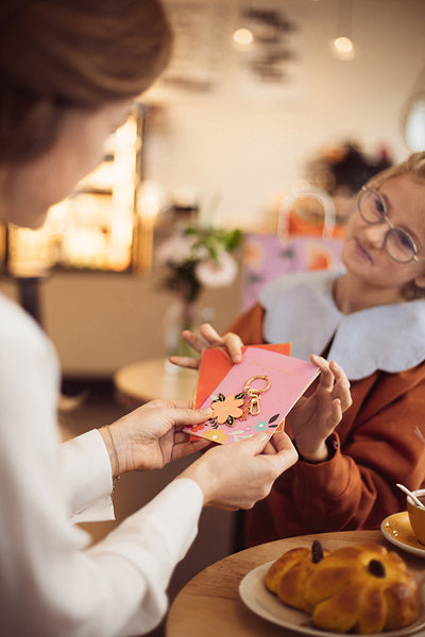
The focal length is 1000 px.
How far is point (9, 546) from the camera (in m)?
0.879
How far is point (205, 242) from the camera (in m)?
2.366
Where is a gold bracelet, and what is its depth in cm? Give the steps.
Pixel: (115, 450)
Opposite edges: (108, 425), (119, 478)
Span in pixels = sqrt((119 - 108)^2 + (478 - 425)^2) = 54 px
Actual span: about 6.5 cm
Distance = focal length * actual span / span in pixels = 1000 * 6.5 / 54 = 120.4 cm
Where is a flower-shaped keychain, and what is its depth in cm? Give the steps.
Pixel: (239, 402)
Opposite edges: (211, 420), (270, 382)
Span in pixels = sqrt((270 - 211)^2 + (420 - 382)^2) = 70 px
Actual span: about 8.6 cm
Distance = focal length * actual span / span in pixels = 1000 * 8.6 / 70 = 122.9 cm
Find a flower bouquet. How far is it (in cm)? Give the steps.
Pixel: (194, 273)
Opposite edges: (167, 353), (211, 226)
Span in pixels = sqrt((211 - 167)^2 + (353 - 226)^2) = 134 px
Actual span: about 31.9 cm
Distance = focal length * actual span / span in pixels = 1000 * 31.9 / 134 = 238.1 cm
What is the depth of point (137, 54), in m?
0.937
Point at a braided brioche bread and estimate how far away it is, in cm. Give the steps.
Pixel: (347, 587)
Opposite edges: (267, 573), (418, 600)
Span in pixels = sqrt((418 - 267)^2 + (600 - 573)^2) = 153 px
Actual span: about 15.0 cm
Distance = focal length * actual span / span in pixels = 1000 * 15.0 / 153 = 98.0 cm
